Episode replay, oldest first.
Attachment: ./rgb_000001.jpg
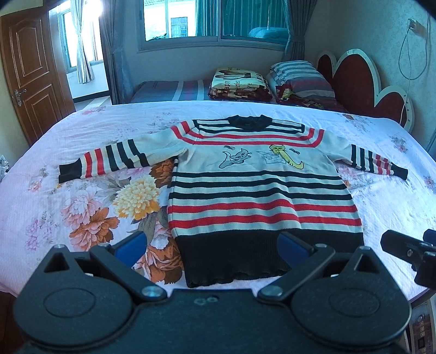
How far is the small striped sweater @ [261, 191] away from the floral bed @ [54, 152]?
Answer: 0.675 meters
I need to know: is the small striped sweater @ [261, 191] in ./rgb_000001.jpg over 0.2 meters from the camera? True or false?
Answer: true
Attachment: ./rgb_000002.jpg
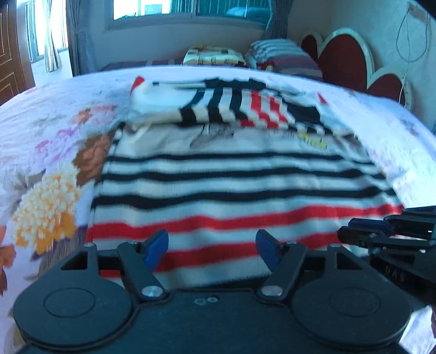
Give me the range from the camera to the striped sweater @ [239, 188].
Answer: 0.225 meters
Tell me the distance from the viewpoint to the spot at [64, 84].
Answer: 0.479 meters
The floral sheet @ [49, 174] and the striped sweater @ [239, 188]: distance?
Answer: 0.256 meters
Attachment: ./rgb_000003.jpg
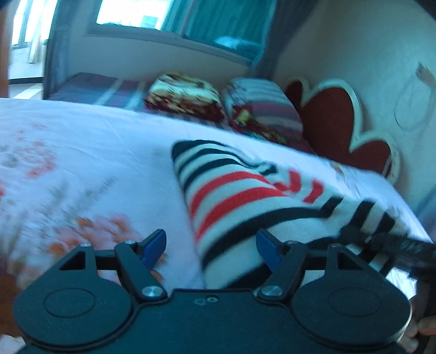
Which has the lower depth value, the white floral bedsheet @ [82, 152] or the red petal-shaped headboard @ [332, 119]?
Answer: the white floral bedsheet
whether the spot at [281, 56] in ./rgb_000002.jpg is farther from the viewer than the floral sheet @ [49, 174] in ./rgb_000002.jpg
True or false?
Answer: true
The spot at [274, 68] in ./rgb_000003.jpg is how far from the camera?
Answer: 1.674 meters
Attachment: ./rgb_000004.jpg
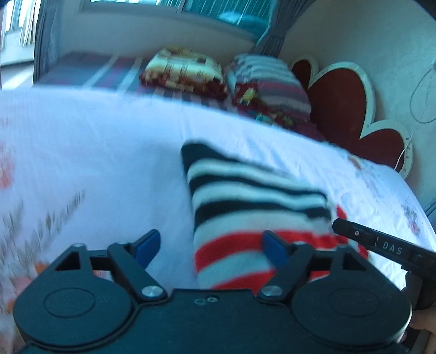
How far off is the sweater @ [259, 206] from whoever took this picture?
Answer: 0.185 meters
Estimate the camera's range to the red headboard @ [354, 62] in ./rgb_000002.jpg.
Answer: 1.073 meters
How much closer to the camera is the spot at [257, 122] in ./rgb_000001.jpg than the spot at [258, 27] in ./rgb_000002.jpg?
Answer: 0.878 meters
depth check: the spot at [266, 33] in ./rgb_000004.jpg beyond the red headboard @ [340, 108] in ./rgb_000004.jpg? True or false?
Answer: true
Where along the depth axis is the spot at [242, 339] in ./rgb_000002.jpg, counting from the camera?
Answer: 0.042 meters
